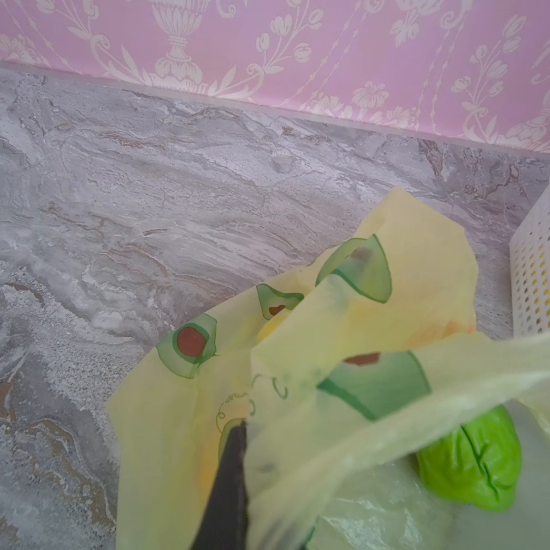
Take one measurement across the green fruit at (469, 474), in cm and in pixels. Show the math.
True span ≈ 6.2 cm
Opposite edges: (435, 493), (520, 448)
Apparent span = sqrt((520 - 435)^2 + (493 - 448)^2) = 96 px
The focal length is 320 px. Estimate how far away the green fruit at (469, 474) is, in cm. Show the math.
Depth = focal length * true span / apparent span = 320 * 6.2 / 96 = 20.7 cm
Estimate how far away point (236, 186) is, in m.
0.37
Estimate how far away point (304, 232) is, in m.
0.35
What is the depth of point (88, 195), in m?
0.33
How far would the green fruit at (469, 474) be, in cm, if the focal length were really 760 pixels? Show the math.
Depth = focal length * true span / apparent span = 760 * 6.2 / 96 = 49.1 cm
